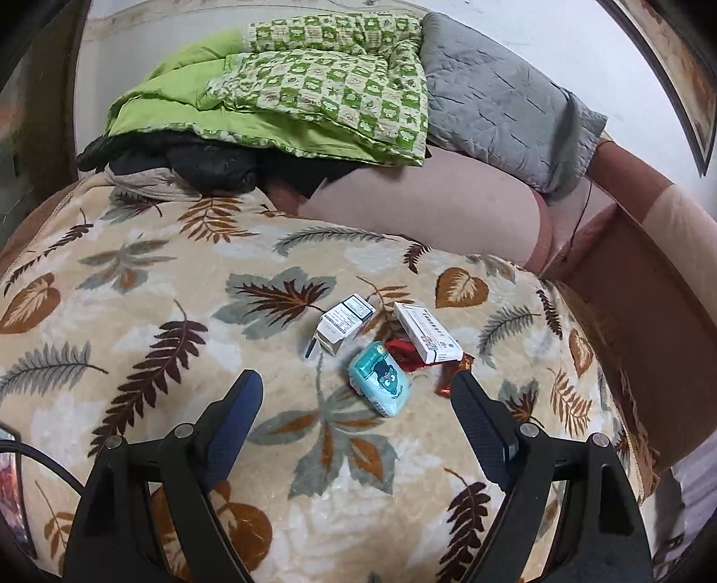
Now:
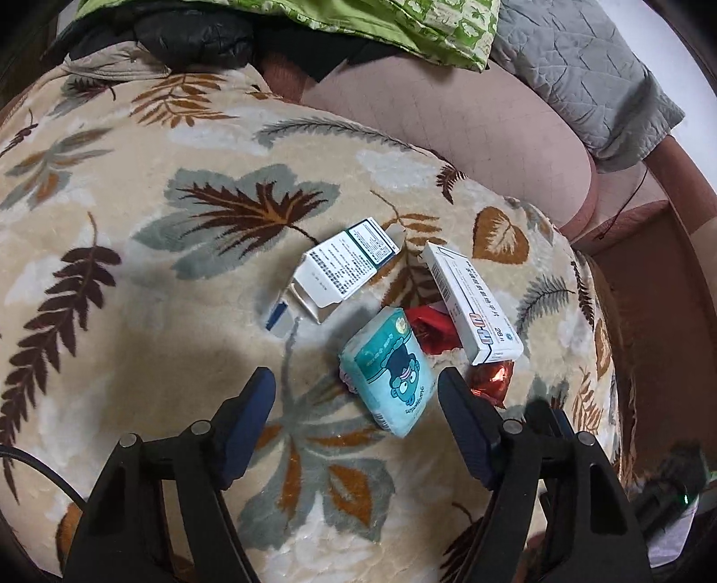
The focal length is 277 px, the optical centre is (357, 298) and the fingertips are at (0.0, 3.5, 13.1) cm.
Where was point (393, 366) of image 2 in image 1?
[378, 370]
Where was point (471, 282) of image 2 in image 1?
[425, 320]
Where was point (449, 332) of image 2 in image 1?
[412, 350]
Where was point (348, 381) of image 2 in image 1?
[355, 385]
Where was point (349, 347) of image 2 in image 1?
[351, 363]
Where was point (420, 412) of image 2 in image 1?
[403, 401]
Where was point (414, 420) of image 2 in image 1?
[400, 405]
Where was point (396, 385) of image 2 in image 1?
[382, 381]
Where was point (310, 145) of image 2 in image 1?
[312, 250]
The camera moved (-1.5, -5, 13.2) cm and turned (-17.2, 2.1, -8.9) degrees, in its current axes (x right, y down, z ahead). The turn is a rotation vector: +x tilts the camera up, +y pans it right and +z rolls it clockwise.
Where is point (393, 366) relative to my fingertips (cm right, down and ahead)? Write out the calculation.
Match in image 1: (378, 370)
Lens distortion: small
Without the rotation = (378, 370) rotated by (17.2, -2.1, 8.9) degrees = (363, 287)
Disparity in y = 287 - 366 = -79 px
Pixels from centre = 287 - 298 = -11 px
Depth = (focal length * move down - pixels from centre * move ahead) / disparity = (277 * (-5) - (-11) * 13.2) / (-79) = (-1385 - (-145.2)) / (-79) = -1239.8 / (-79) = 15.7 cm
Right of the camera ≈ 2.1 cm
Down from the camera ≈ 4.0 cm
From the fingertips = (right, down, depth) - fingertips = (2.1, 4.0, 15.7) - (0.0, 3.5, 13.1) = (2.1, 0.5, 2.6) cm
Is that point where the fingertips would close? no
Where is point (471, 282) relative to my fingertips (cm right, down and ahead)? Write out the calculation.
Match in image 1: (425, 320)
Lens distortion: too large to triangulate
Estimated depth ≈ 20.7 cm
Right of the camera ≈ 9.1 cm
Down from the camera ≈ -1.3 cm
From the fingertips = (right, down, depth) - fingertips = (9.1, -1.3, 20.7) - (0.0, 3.5, 13.1) = (9.1, -4.8, 7.6) cm
Is that point where the fingertips would close? no
